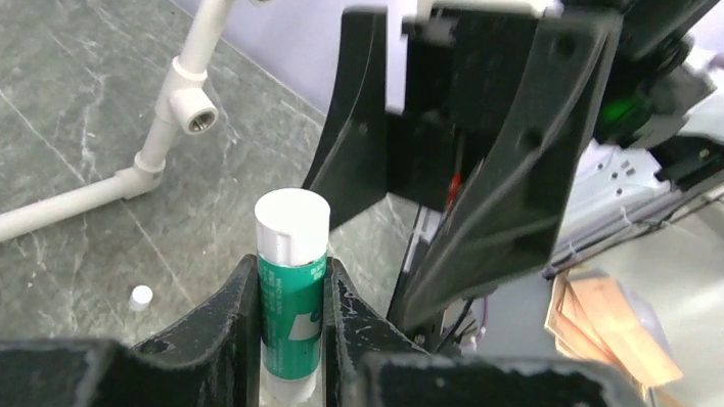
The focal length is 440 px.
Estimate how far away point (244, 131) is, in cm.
68.2
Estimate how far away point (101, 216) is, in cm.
48.9
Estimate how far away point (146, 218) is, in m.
0.515
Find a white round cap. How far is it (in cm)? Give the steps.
Position in the image: (290, 211)
Edge pixels: (257, 227), (328, 227)
Span in pixels = 328 - 257 = 71 px
Actual span ≈ 1.8 cm
Distance = focal length · actual span / span in pixels = 440 · 1.8 / 71 = 11.2 cm
